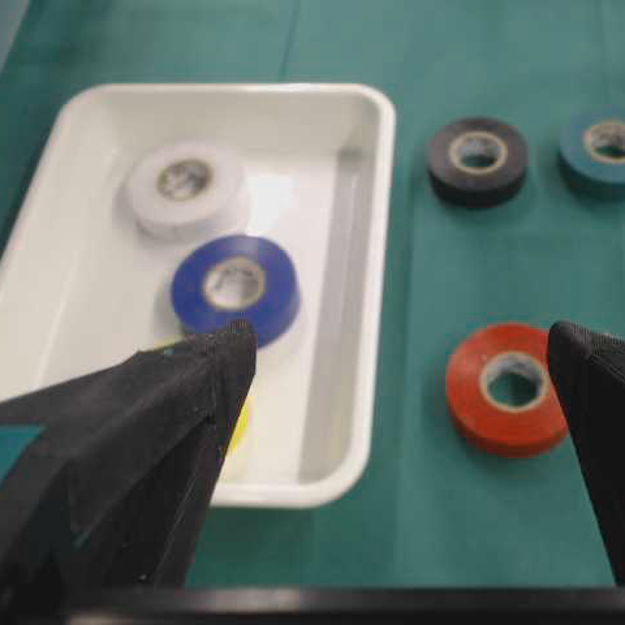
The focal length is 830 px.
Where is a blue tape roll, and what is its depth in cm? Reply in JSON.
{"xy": [240, 276], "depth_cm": 51.2}
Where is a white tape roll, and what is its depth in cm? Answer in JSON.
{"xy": [185, 192], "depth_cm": 54.3}
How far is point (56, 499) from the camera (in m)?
0.091
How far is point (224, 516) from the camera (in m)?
0.437
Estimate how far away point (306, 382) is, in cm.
47.9
